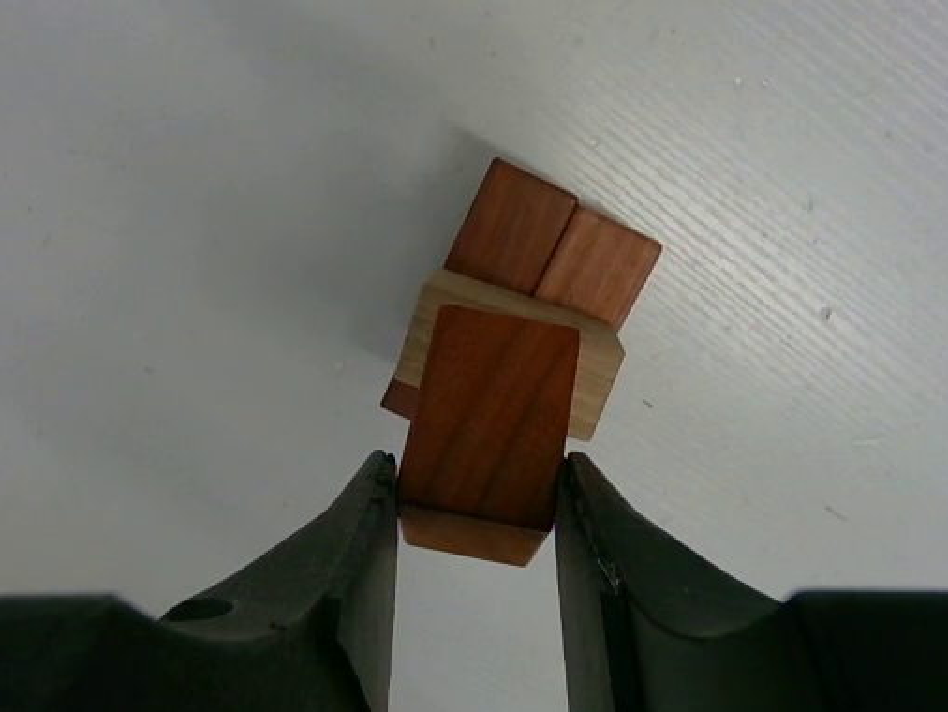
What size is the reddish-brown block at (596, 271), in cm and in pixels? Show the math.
Real size ~ 2.9 cm
Opposite edges: (578, 309), (621, 224)
Size in the image = sqrt((621 - 578)**2 + (309 - 224)**2) = 95 px
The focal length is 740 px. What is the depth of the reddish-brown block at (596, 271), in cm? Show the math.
Distance from the camera = focal length * real size / size in the image = 740 * 2.9 / 95 = 22.6 cm
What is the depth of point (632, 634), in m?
0.067
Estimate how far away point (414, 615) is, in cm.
31.6
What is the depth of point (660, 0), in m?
0.244
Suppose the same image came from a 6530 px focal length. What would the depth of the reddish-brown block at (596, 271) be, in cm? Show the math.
Distance from the camera = focal length * real size / size in the image = 6530 * 2.9 / 95 = 199.3 cm
